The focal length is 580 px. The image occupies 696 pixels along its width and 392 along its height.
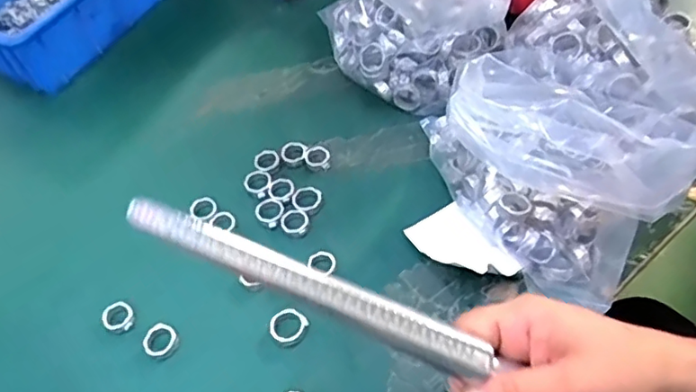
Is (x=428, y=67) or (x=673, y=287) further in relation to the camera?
(x=673, y=287)

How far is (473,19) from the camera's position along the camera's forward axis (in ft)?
1.512

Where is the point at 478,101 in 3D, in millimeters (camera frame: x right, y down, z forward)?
(84, -61, 371)

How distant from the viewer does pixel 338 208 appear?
1.446ft

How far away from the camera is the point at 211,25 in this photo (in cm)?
59.2

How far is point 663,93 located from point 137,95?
44.4 centimetres

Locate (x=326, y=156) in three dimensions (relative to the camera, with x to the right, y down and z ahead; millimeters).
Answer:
(-17, -32, 465)

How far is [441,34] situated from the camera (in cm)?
46.2

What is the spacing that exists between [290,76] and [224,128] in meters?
0.077

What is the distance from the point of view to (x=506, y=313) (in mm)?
295

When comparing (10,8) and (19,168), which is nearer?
(19,168)

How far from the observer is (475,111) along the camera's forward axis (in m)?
0.372

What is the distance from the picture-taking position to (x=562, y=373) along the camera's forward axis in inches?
10.56

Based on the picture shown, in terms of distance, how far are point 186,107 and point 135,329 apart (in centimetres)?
22.1

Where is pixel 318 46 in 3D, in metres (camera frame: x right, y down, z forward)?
(-0.027, -0.140, 0.541)

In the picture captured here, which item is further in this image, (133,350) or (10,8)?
(10,8)

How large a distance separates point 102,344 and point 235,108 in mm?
232

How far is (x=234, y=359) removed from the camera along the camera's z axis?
14.78 inches

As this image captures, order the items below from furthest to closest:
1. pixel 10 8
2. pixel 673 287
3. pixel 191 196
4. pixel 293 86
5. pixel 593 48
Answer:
pixel 673 287
pixel 10 8
pixel 293 86
pixel 191 196
pixel 593 48

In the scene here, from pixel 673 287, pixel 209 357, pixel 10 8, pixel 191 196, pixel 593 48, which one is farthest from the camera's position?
pixel 673 287

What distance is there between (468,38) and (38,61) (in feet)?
1.240

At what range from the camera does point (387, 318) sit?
0.874 ft

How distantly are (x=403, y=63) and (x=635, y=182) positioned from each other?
216 mm
